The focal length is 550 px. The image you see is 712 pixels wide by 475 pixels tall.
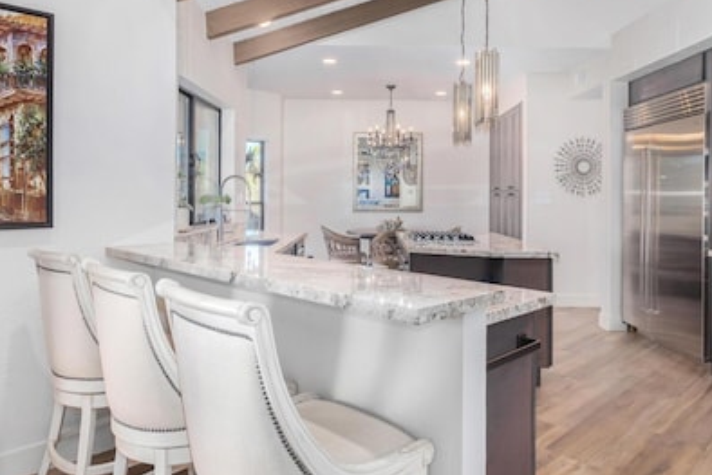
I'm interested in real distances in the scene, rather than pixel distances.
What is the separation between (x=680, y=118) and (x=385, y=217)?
465 centimetres

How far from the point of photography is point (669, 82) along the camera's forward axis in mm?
4368

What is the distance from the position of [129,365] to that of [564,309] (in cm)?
537

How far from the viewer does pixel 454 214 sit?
8301mm

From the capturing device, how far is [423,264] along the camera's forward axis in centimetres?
447

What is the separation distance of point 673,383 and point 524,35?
121 inches

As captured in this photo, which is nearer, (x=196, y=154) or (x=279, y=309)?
(x=279, y=309)

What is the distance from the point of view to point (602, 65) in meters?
5.12

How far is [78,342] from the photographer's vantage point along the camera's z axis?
2.16m

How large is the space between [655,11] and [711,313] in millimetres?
2373

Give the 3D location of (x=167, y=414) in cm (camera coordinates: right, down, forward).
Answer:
(-57, 53, 176)

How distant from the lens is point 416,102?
26.7 feet

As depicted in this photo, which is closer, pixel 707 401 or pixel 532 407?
pixel 532 407

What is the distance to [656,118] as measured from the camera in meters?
4.49

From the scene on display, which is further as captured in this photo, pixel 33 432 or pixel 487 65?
pixel 487 65

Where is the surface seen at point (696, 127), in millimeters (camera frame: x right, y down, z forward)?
(2555, -828, 4008)

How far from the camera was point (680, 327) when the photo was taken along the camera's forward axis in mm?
4333

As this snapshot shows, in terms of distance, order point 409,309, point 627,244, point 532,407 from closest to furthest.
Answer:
point 409,309
point 532,407
point 627,244

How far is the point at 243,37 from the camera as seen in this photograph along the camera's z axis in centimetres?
513

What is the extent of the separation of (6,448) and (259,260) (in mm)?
1517

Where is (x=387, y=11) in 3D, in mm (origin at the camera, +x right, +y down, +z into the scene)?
(268, -1904, 4495)

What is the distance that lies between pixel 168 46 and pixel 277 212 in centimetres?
532

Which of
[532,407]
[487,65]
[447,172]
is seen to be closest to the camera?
[532,407]
